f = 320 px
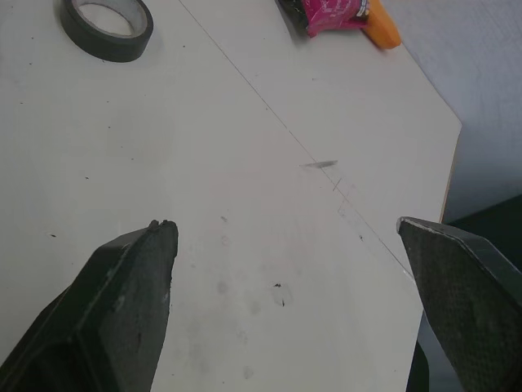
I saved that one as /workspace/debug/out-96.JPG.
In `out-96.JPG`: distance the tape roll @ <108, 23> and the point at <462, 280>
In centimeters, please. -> 23.9 centimeters
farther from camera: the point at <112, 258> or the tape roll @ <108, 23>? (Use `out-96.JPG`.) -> the tape roll @ <108, 23>
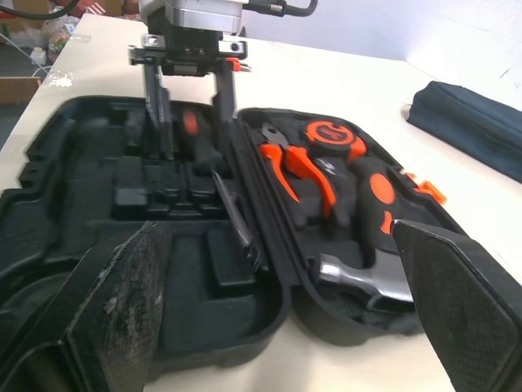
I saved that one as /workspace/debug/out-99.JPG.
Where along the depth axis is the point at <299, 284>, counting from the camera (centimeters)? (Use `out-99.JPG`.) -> 17.4 centimeters
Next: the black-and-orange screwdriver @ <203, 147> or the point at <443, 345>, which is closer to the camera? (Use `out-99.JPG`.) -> the point at <443, 345>
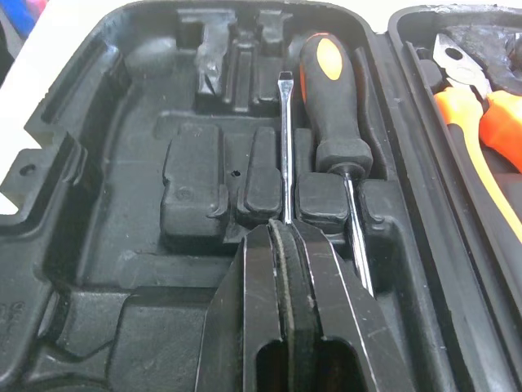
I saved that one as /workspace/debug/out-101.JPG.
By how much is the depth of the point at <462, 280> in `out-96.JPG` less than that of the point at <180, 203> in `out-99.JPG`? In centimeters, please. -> 15.1 centimeters
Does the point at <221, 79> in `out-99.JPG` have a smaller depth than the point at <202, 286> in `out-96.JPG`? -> no
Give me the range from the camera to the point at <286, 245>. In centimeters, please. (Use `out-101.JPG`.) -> 7.8 centimeters
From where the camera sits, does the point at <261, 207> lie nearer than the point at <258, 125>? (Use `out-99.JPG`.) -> yes
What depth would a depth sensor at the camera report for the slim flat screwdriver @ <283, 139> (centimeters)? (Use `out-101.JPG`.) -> 13.4 centimeters
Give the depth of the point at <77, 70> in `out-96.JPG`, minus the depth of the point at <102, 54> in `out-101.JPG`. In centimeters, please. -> 2.8 centimeters
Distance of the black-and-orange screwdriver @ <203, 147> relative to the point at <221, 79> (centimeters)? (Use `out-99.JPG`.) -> 5.5 centimeters
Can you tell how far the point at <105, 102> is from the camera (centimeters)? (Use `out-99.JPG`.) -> 29.3 centimeters
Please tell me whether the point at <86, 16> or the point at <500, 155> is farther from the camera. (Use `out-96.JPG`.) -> the point at <500, 155>
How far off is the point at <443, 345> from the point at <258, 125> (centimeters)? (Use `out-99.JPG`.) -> 28.8 centimeters
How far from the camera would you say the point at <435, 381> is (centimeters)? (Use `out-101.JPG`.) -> 8.8 centimeters
